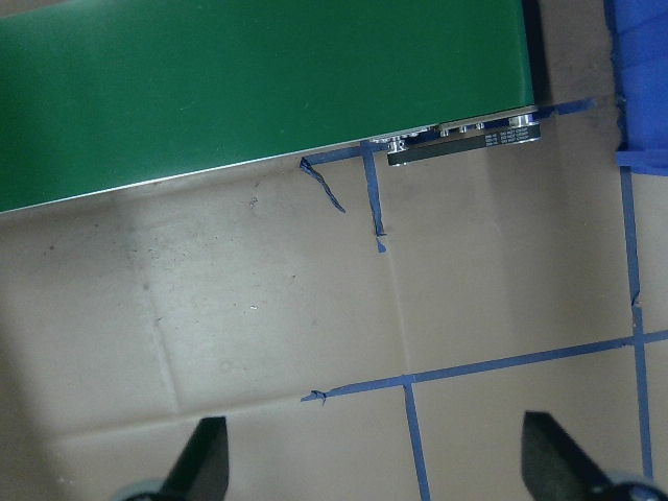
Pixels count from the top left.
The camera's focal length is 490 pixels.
[INFO] pixel [22, 341] camera depth: 51.1 centimetres.
[INFO] greater camera distance (pixel [164, 17], pixel [30, 405]): Pixel [30, 405].
[INFO] pixel [526, 470] range from camera: 14.2 centimetres.
[INFO] depth reading for pixel [104, 434]: 52.9 centimetres.
[INFO] estimated depth of pixel [48, 333]: 50.9 centimetres.
[INFO] line length pixel [164, 17] to pixel [22, 341]: 36.6 centimetres.
[INFO] pixel [224, 41] depth estimate: 38.5 centimetres.
